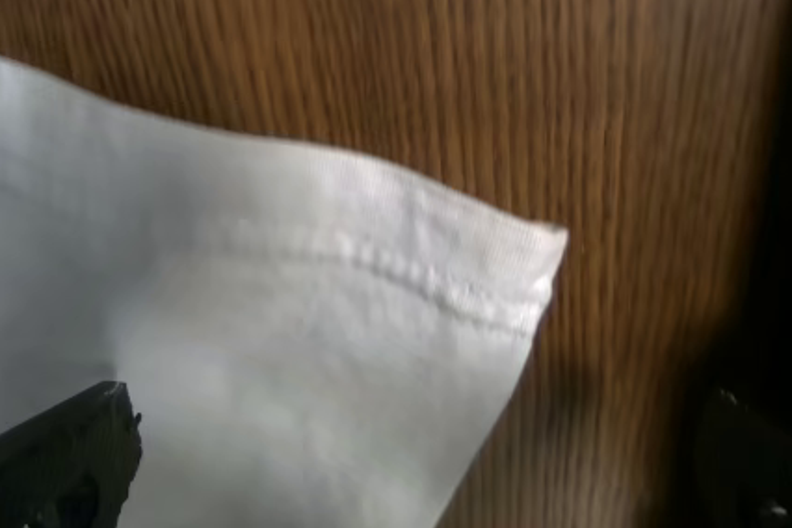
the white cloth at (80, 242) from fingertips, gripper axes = Left: 6 centimeters, up: 2 centimeters, forward: 2 centimeters
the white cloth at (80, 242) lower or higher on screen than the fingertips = Higher
